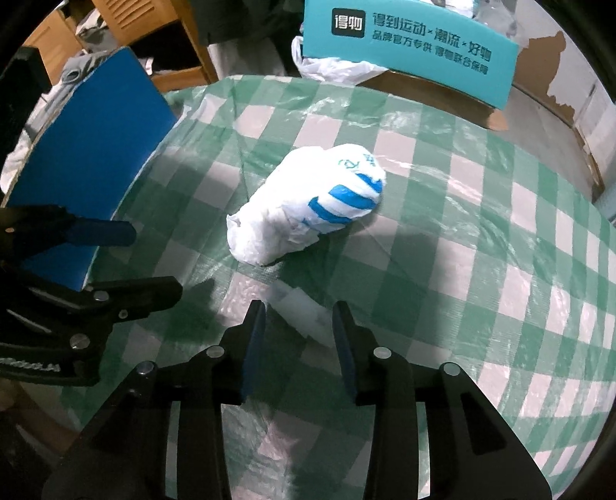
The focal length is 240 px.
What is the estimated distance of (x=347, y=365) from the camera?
82mm

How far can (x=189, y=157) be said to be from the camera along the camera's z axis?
0.172 m

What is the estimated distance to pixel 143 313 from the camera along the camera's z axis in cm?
8.8

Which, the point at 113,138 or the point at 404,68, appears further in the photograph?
the point at 404,68

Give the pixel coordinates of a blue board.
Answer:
(97, 153)

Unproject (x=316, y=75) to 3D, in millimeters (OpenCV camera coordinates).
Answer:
(30, -281, 311)

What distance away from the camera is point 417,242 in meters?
0.138

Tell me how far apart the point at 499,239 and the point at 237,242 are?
0.575 feet

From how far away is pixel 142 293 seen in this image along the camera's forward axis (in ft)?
0.297

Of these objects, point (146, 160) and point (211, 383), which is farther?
point (146, 160)

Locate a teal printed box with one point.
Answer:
(408,46)

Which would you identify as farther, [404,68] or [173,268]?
[404,68]

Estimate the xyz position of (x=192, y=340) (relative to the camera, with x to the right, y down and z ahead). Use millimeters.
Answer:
(-69, 59, 136)

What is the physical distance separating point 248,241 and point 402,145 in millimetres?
130

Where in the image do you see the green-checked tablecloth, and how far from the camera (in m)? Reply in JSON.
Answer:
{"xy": [481, 230], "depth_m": 0.128}

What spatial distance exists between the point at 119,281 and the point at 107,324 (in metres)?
0.023

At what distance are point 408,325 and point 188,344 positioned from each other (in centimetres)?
13.9

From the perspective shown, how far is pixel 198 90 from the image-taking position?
216mm

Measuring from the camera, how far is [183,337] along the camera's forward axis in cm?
13.6

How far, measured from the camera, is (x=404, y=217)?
14.3 centimetres
